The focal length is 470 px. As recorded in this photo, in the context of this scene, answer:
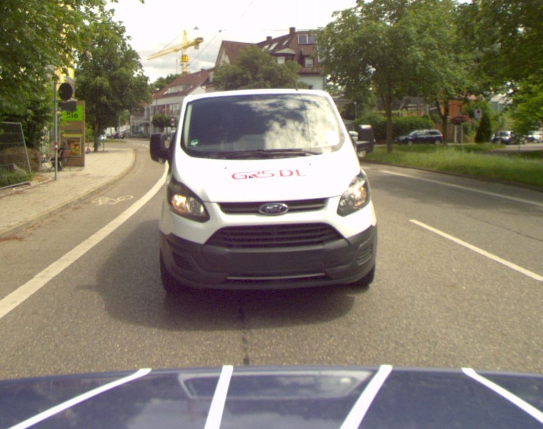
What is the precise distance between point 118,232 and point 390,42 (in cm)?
1541

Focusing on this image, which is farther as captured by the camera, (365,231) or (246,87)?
(246,87)

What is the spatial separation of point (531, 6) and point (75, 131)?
1728 centimetres

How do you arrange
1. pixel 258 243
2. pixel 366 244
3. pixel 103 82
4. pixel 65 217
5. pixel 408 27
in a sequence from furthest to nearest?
1. pixel 103 82
2. pixel 408 27
3. pixel 65 217
4. pixel 366 244
5. pixel 258 243

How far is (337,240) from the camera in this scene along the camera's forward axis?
12.1ft

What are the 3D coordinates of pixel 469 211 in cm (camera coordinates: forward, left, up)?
(964, -379, 13)

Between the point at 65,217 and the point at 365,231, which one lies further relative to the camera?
the point at 65,217

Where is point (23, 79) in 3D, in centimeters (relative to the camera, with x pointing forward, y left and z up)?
(1136, 655, 348)

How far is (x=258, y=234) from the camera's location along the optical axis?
356 cm

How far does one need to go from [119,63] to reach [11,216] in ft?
82.2

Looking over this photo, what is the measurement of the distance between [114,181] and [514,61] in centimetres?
1263

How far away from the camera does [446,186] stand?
13.6 m

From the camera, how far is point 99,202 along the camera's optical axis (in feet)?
37.5

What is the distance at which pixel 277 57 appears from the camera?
159ft

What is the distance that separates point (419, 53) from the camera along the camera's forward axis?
19300 mm

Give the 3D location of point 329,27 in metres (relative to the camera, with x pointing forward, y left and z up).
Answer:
(22.14, -2.83, 9.18)

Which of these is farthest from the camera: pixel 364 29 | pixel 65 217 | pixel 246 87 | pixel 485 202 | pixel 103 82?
pixel 246 87

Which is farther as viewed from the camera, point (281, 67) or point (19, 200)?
point (281, 67)

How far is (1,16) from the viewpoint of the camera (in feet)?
33.2

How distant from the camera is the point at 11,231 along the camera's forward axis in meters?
7.99

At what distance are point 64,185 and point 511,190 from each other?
1296 centimetres

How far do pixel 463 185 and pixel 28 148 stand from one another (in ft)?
46.9

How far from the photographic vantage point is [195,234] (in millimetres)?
3879
